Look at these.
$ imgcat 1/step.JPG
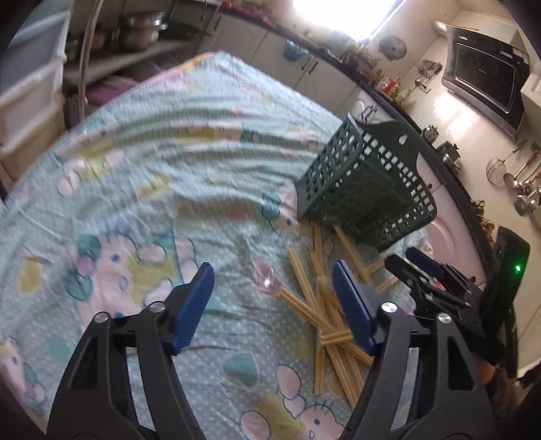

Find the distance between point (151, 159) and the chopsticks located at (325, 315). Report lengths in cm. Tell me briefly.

Best guess: 24.1cm.

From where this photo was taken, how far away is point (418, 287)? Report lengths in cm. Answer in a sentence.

I'd estimate 13.3cm.

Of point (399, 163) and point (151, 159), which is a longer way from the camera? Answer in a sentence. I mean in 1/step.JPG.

It would be point (399, 163).

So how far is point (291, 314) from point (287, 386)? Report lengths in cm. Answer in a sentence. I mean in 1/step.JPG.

I get 6.8cm.

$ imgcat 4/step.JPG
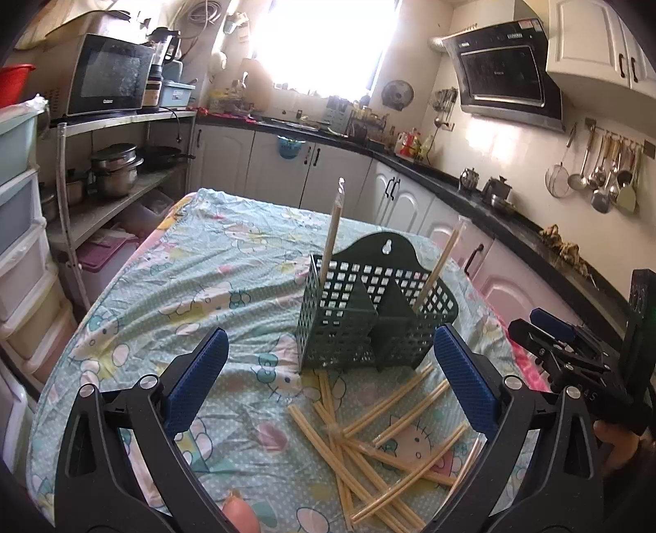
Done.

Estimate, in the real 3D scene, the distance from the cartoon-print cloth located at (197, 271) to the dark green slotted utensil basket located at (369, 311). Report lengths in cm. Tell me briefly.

About 28.5cm, straight-line.

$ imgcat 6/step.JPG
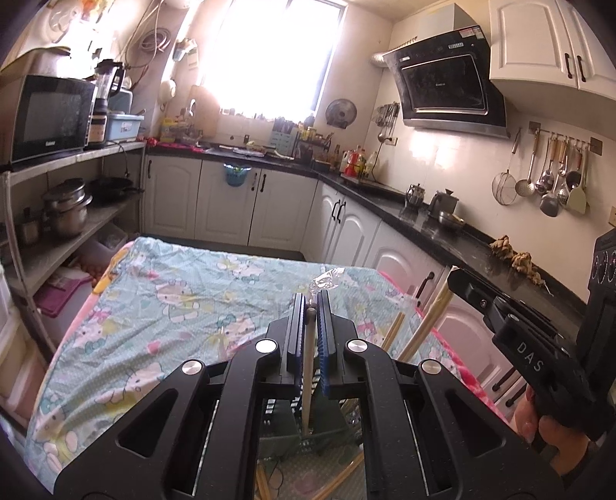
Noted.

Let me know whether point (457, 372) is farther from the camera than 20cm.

Yep.

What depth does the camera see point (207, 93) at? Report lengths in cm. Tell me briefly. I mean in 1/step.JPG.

Around 31.8cm.

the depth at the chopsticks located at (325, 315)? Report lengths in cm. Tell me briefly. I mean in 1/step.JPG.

Somewhere near 18.9cm.

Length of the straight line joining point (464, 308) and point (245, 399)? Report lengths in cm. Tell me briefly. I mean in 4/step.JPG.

46.2cm

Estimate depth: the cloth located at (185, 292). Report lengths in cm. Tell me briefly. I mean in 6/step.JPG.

Maybe 43.2cm.

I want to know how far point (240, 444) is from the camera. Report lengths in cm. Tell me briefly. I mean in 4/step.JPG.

18.6cm from the camera.

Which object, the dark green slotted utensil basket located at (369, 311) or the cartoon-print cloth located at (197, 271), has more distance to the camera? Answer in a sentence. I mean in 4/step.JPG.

The cartoon-print cloth is farther.

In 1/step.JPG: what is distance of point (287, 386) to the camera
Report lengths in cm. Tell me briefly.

Around 13.0cm.

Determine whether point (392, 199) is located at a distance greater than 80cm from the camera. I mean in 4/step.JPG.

Yep.

